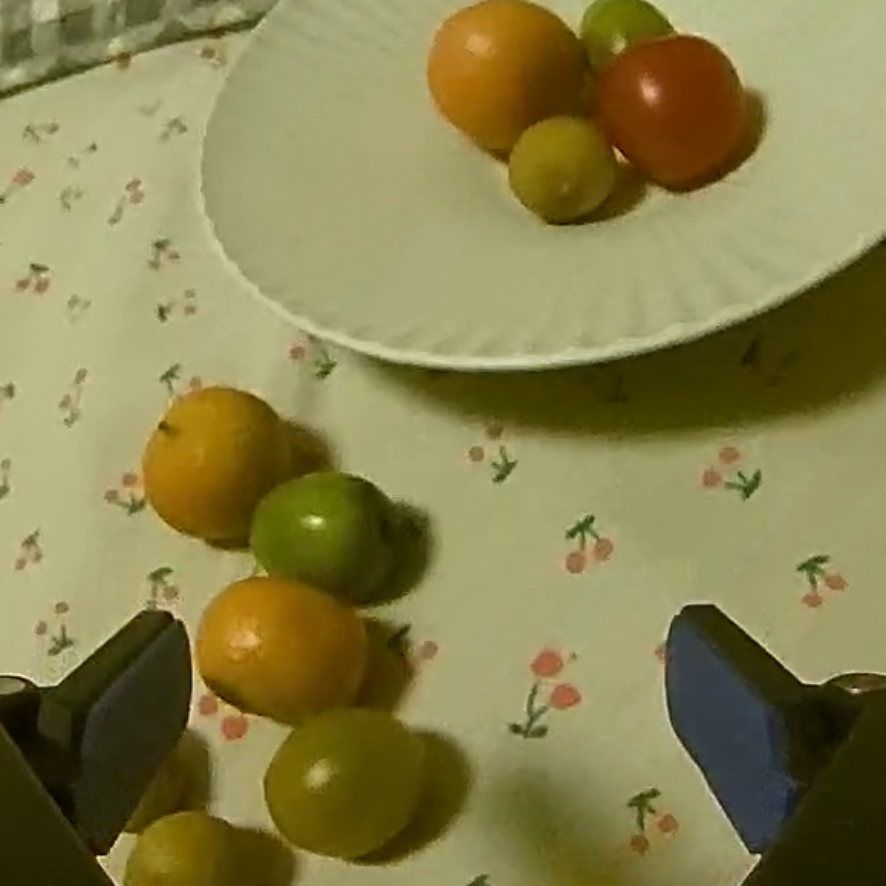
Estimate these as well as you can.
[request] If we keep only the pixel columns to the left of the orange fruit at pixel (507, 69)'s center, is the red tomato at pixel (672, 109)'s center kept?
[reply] no
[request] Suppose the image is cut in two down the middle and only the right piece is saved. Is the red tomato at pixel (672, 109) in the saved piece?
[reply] yes
